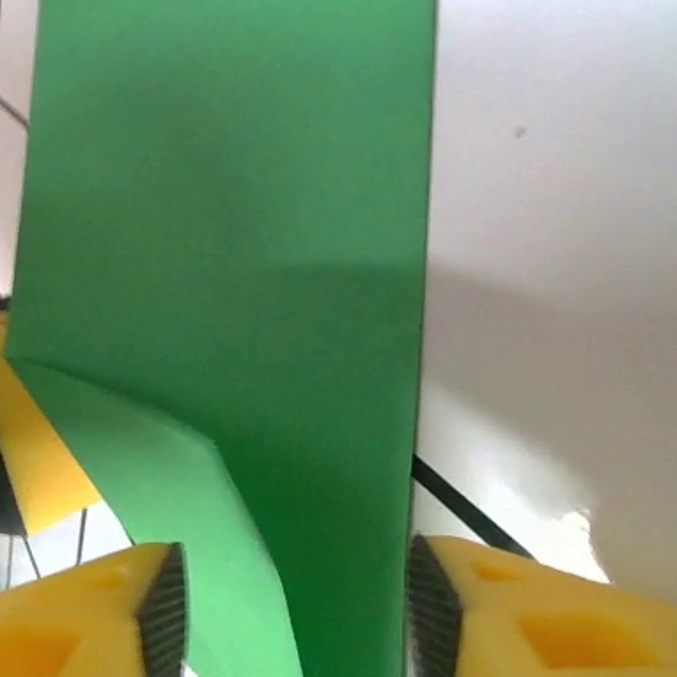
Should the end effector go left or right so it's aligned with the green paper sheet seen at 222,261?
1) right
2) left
2
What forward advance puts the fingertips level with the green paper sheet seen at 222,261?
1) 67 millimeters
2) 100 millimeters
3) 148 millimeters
1
